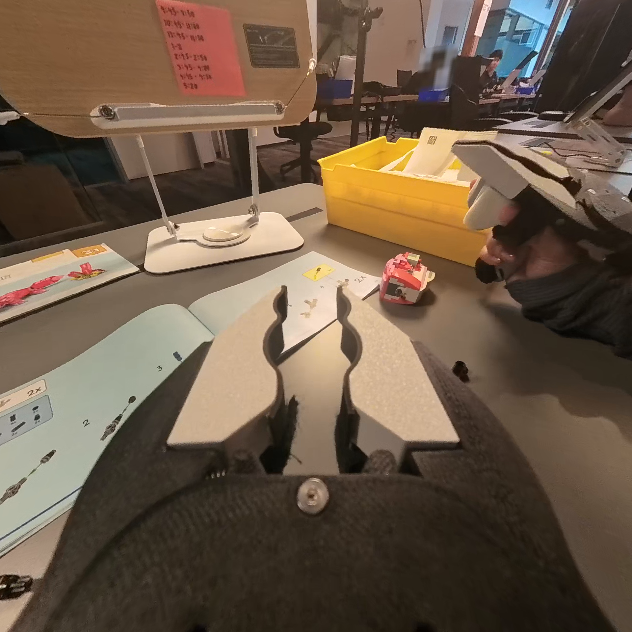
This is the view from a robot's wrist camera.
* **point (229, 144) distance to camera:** 2619 mm.
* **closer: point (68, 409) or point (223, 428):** Point (223, 428).
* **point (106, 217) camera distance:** 2300 mm.
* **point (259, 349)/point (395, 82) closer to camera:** Point (259, 349).
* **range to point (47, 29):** 237 mm.
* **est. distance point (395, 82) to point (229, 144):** 4006 mm.
